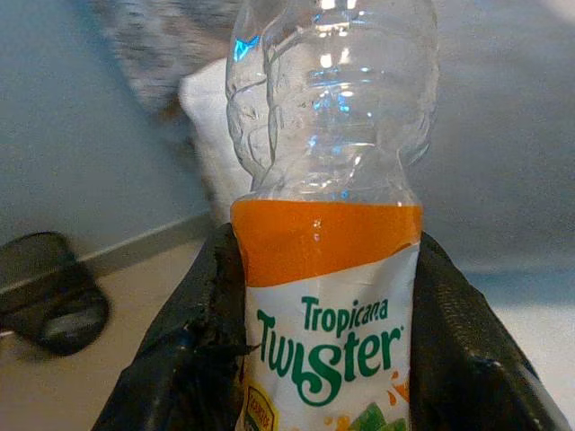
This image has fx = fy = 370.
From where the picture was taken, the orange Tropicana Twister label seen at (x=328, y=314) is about 2.4 in away.
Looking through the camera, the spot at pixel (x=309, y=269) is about 2.4 in away.
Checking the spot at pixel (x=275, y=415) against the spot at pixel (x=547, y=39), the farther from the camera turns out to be the spot at pixel (x=547, y=39).
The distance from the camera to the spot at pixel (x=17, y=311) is 37.0 in.
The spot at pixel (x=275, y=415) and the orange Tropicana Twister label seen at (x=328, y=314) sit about 0.8 in from each other.
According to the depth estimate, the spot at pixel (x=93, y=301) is 38.1 in from the camera.
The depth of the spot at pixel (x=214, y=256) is 2.8 in.
